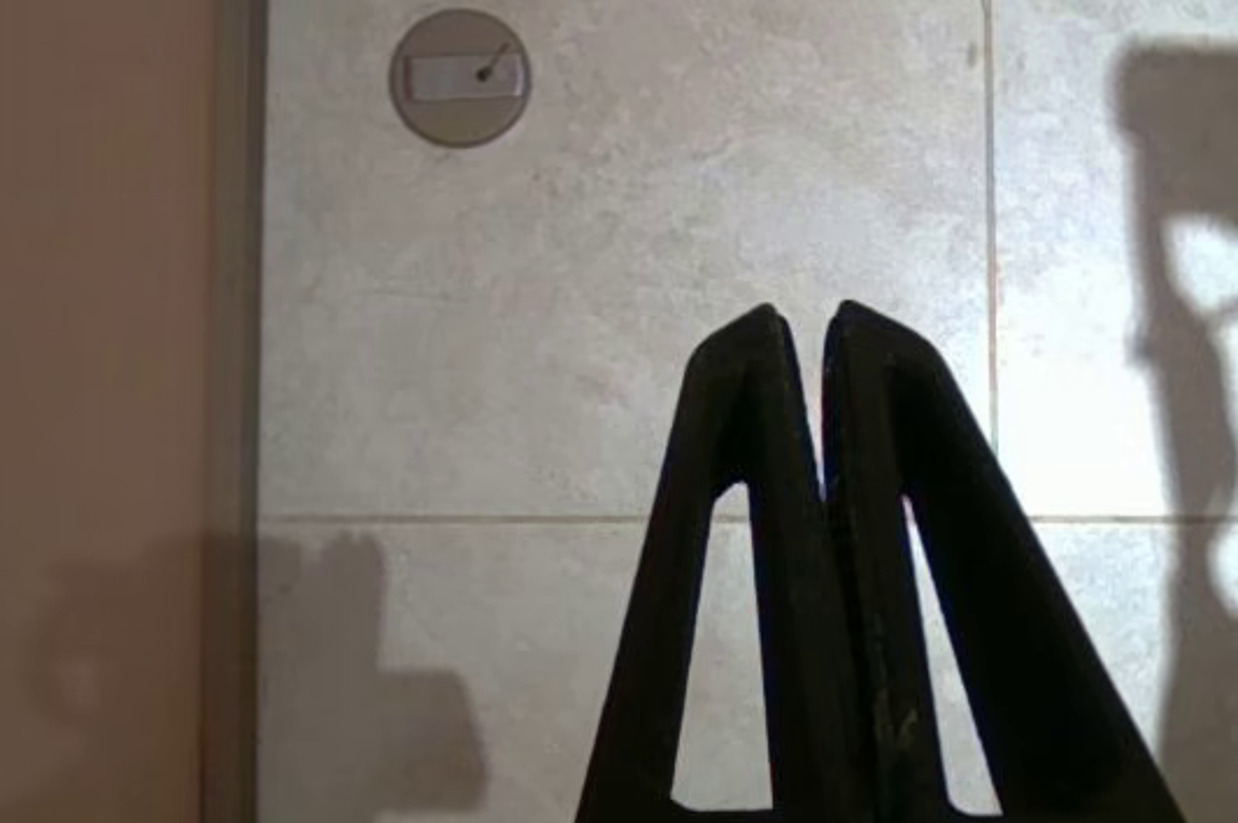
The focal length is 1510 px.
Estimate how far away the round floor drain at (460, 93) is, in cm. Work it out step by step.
Actual size ≈ 5.9 cm
Endpoints: (460, 10), (460, 147)
Apparent size = 147 − 10 = 137 px
Distance from the camera = focal length × actual size / apparent size = 1510 × 5.9 / 137 = 65.0 cm
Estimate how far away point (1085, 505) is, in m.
0.619
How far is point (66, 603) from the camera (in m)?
0.464
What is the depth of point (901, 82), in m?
0.631
